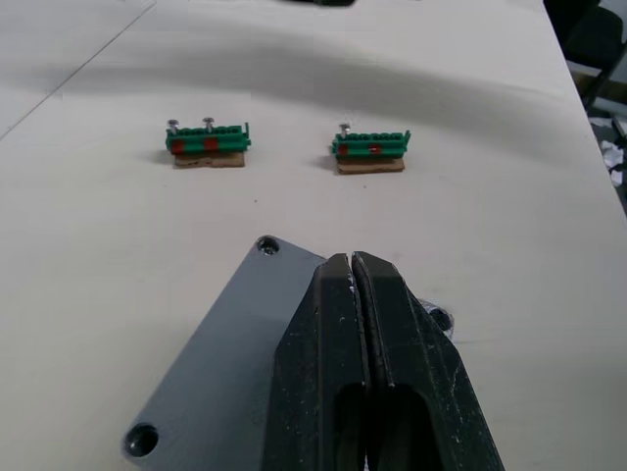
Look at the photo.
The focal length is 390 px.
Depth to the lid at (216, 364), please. About 10.9 cm
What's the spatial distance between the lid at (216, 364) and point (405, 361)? About 6.7 cm
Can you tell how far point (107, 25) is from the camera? About 33.5 cm
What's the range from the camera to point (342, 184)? About 23.9 cm
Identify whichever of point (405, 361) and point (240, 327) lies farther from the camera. Point (240, 327)
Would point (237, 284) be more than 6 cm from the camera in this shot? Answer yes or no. Yes
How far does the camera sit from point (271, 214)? About 21.7 cm
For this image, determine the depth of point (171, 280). About 18.2 cm
